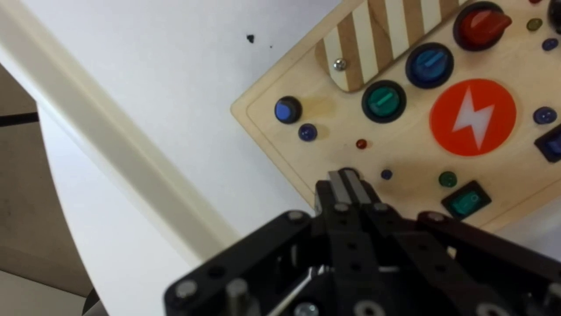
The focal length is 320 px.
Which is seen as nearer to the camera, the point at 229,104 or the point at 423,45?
the point at 423,45

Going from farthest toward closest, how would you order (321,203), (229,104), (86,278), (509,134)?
(86,278)
(229,104)
(509,134)
(321,203)

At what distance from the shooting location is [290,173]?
0.634 ft

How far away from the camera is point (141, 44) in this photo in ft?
0.740

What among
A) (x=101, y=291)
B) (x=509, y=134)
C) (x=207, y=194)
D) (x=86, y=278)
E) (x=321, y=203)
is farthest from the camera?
(x=86, y=278)

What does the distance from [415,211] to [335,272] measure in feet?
0.375

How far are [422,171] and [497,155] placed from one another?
37mm

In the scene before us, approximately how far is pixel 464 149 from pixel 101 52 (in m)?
0.247

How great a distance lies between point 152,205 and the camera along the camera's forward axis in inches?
9.06

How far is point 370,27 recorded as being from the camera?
161 mm

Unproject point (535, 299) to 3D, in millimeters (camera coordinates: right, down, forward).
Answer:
(75, 42, 95)

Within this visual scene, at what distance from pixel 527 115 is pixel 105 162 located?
0.256 m

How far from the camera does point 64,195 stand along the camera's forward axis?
0.269 metres

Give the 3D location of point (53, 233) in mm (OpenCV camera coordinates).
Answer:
(-855, 282, 1215)

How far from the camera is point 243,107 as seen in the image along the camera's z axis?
7.37 inches

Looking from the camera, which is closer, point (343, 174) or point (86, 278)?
point (343, 174)

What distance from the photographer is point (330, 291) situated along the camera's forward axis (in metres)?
0.089

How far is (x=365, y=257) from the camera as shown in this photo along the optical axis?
9.3cm

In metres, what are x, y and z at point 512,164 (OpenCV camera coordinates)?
(0.121, 0.003, 0.168)

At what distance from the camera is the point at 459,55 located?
160 mm

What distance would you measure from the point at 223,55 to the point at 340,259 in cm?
16.7
